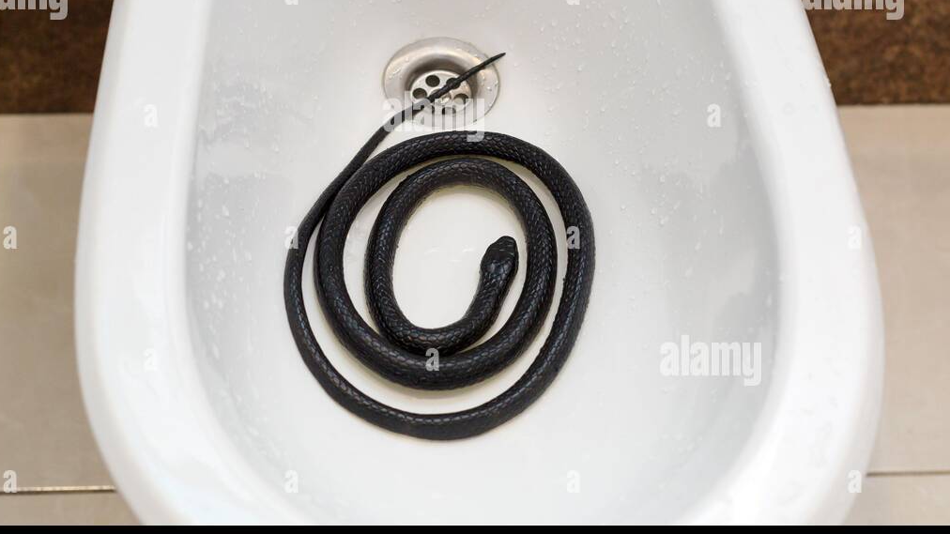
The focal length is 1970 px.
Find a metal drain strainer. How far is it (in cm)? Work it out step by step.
Position in the image: (435, 72)
Edge pixels: (388, 66), (497, 90)
Size in pixels = sqrt((497 - 388)^2 + (90 - 66)^2) = 112 px
Actual size: about 6.2 cm
Distance = focal length * actual size / size in pixels = 1970 * 6.2 / 112 = 109.1 cm
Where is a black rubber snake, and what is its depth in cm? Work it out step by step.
Position in the image: (497, 275)
Edge pixels: (395, 429), (501, 55)
Size in pixels = sqrt((501 - 395)^2 + (429 - 55)^2) = 389 px
Actual size: about 19.8 cm
Distance = focal length * actual size / size in pixels = 1970 * 19.8 / 389 = 100.3 cm
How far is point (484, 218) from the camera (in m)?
1.051
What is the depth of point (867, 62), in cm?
130.2
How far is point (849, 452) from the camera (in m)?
0.836
